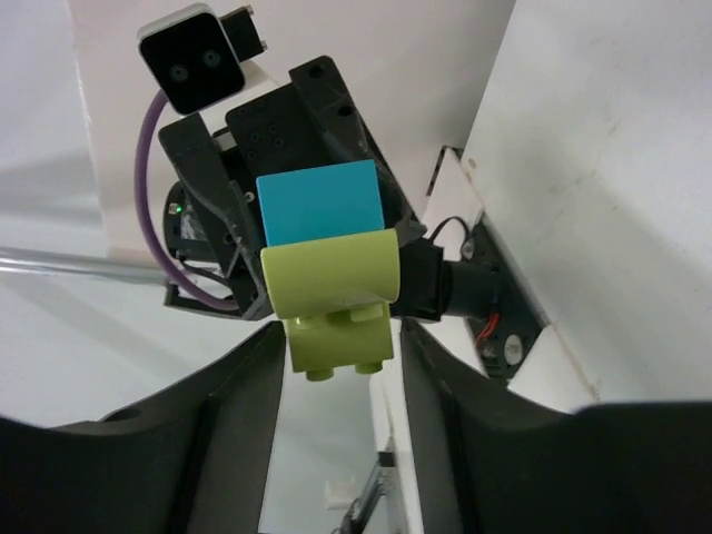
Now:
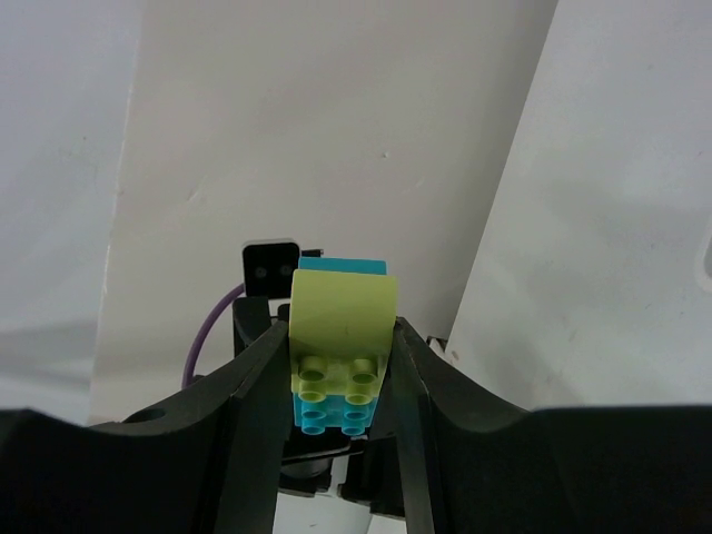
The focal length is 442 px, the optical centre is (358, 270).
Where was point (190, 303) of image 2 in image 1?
hidden
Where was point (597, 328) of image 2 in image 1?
[647, 116]
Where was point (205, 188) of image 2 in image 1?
out of view
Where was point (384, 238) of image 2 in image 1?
[392, 29]
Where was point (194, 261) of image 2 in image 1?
hidden
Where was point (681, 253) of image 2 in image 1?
out of view
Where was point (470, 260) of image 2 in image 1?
[492, 52]
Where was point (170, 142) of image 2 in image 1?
out of view
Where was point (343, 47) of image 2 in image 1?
out of view
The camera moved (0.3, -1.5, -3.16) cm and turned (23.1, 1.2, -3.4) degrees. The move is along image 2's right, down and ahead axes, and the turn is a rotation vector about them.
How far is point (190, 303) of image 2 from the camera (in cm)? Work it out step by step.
Same point in image 1: hidden, so can't triangulate
Estimated depth ~ 70.9 cm
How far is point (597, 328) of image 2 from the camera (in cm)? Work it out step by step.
Same point in image 1: (647, 116)
Lens distortion: small
Corrected for the turn = (647, 116) rotated by (-23.1, -1.2, 3.4) degrees = (624, 317)
Shift in x = 624 - 597 = 27 px
Pixels from centre = 624 - 358 = 266 px
Depth = (focal length * move right - pixels from centre * move ahead) / shift = (442 * 0.3 - 266 * (-3.16)) / 27 = (132.6 - (-840.56)) / 27 = 973.16 / 27 = 36.0 cm
